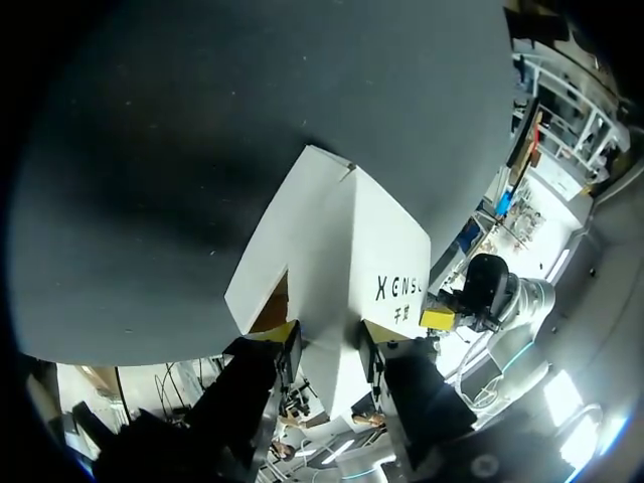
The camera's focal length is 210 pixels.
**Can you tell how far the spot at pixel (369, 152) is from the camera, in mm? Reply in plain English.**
The spot at pixel (369, 152) sits about 156 mm away.

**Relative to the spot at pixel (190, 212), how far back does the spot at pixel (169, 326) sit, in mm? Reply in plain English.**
37 mm, approximately.

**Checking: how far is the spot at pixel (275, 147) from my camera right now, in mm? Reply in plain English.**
Roughly 109 mm.

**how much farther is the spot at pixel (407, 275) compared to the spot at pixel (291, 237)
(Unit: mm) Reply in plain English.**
by 54 mm

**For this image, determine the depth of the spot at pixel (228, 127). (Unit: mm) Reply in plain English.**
84 mm.

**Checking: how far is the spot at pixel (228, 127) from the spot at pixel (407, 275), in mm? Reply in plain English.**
~167 mm

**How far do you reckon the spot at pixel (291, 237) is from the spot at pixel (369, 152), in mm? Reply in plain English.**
Straight line: 96 mm.

